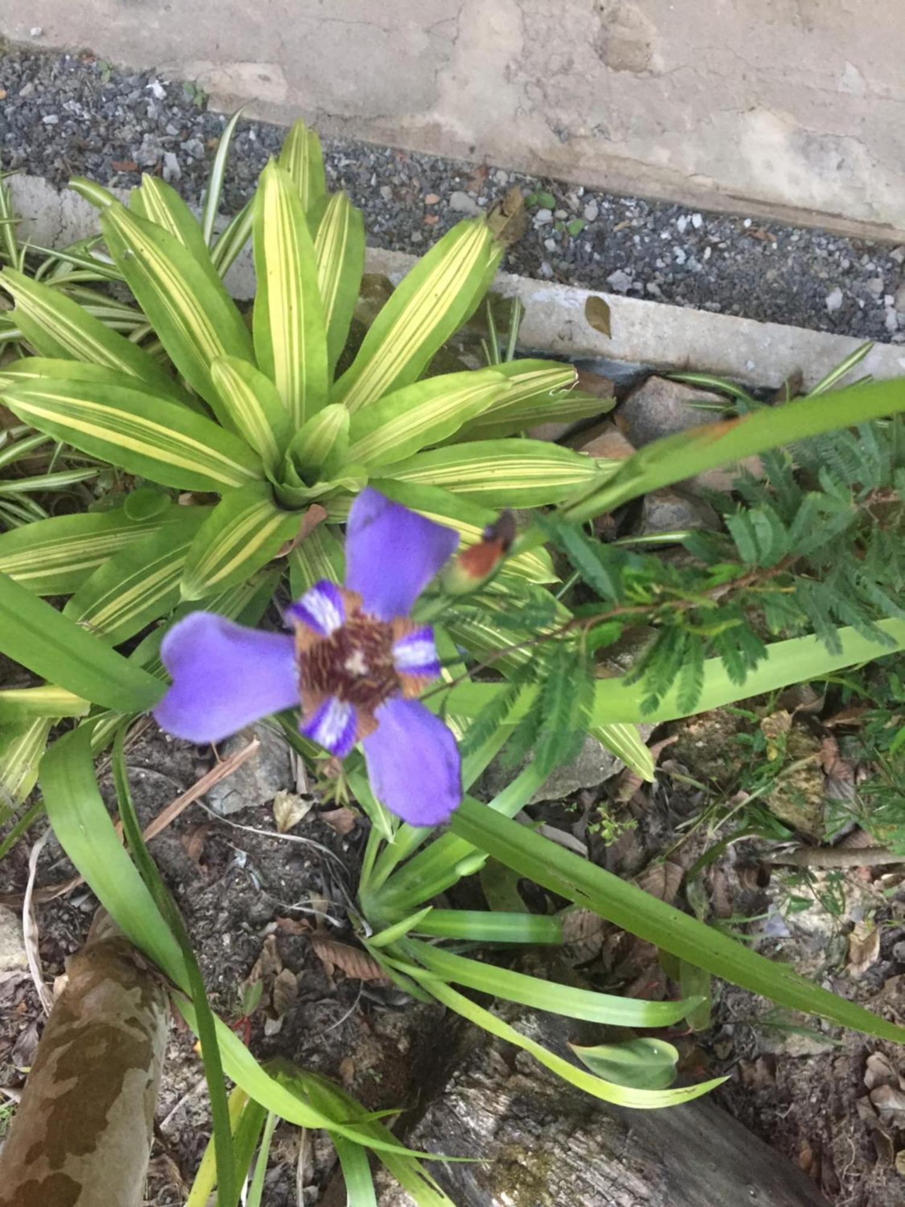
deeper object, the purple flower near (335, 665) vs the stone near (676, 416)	stone
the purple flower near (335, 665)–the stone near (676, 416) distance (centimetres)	55.8
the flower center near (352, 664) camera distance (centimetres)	31.9
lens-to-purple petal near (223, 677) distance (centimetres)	31.6
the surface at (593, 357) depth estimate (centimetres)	80.4
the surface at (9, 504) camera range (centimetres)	66.7
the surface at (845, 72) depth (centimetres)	94.1
